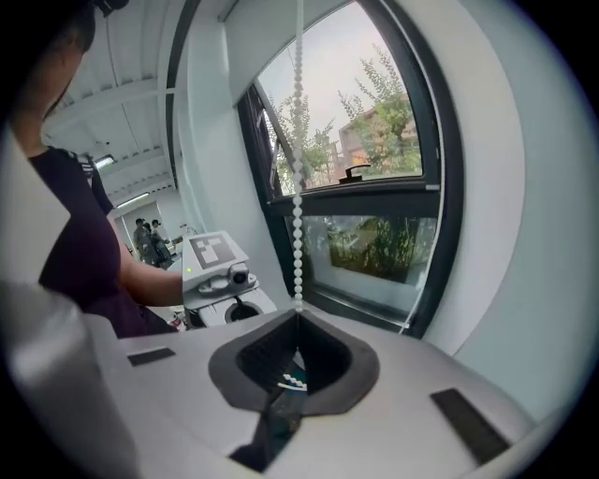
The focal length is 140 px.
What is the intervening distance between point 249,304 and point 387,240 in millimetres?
622

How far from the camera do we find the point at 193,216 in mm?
2419

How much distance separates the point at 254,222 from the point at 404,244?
0.724 meters

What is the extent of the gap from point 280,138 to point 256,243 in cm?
59.9

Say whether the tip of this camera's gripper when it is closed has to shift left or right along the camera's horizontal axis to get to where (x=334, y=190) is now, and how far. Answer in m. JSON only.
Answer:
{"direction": "right", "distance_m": 0.115}

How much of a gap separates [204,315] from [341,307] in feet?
2.542

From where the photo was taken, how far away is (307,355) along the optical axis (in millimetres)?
90

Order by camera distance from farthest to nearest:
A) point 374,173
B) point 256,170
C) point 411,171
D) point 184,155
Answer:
1. point 184,155
2. point 256,170
3. point 374,173
4. point 411,171

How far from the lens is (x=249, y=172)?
0.645m

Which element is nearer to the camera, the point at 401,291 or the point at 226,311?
the point at 226,311

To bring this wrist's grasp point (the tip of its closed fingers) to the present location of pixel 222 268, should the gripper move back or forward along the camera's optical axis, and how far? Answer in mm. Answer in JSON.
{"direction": "forward", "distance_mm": 53}

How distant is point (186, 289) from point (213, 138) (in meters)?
0.690

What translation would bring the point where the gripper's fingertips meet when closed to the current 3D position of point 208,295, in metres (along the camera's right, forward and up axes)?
(-0.102, 0.036, -0.010)

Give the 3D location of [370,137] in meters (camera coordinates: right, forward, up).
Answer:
(0.269, 0.448, 0.407)

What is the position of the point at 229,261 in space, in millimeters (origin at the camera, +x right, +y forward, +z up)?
(-94, 173, -26)

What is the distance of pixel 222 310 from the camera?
0.142 meters

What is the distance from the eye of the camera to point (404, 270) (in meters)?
0.563

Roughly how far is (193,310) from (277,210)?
0.616 meters

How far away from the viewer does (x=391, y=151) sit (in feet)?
1.390

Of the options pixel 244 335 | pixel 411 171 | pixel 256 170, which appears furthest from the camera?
pixel 256 170

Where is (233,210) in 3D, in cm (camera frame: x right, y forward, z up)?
(-32.5, 62.9, 14.7)

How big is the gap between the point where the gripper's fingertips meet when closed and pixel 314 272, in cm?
93.7

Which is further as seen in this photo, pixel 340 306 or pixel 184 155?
pixel 184 155

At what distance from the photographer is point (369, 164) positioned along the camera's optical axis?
510mm

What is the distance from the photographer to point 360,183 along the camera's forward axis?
0.378 m

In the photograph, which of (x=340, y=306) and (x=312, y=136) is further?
(x=340, y=306)

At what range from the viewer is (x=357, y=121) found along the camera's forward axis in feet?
1.428
